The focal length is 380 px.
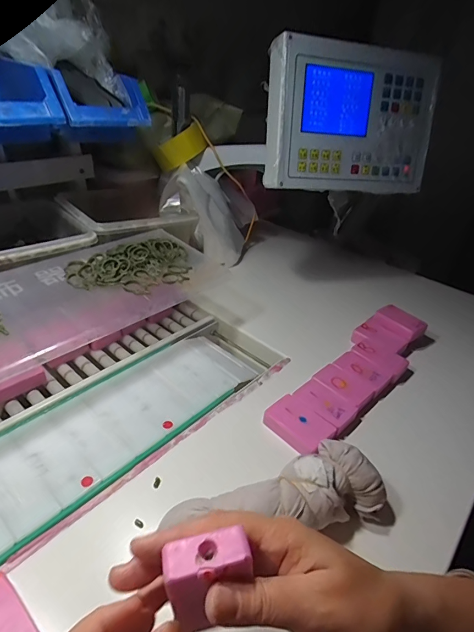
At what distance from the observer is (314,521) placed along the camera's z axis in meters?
0.305

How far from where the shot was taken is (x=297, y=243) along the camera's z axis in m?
0.919

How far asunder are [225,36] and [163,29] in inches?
6.44

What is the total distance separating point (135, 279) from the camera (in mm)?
472

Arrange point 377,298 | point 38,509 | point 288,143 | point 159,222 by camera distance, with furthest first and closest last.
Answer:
point 377,298 > point 159,222 > point 288,143 > point 38,509

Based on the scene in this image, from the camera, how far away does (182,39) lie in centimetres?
98.7

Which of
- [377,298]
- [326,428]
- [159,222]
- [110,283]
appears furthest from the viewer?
[377,298]

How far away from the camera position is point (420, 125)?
0.560 meters

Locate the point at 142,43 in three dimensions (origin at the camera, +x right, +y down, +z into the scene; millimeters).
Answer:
(-239, -687, 952)

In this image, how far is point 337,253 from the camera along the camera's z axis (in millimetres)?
895

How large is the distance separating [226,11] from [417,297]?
2.802ft

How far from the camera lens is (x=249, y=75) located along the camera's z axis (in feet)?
3.396

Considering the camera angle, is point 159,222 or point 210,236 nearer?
point 159,222

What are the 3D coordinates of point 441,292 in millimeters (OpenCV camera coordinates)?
(428, -50, 790)

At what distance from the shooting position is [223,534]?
0.195 meters

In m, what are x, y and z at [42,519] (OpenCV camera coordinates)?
(-0.165, 0.173, 0.320)

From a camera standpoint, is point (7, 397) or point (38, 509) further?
point (7, 397)

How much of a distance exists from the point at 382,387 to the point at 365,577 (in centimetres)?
31.3

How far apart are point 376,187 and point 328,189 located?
90mm

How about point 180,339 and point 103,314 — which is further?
point 180,339

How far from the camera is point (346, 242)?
101.3 cm

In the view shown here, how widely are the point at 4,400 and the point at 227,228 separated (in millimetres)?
474

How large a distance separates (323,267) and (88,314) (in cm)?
61.0
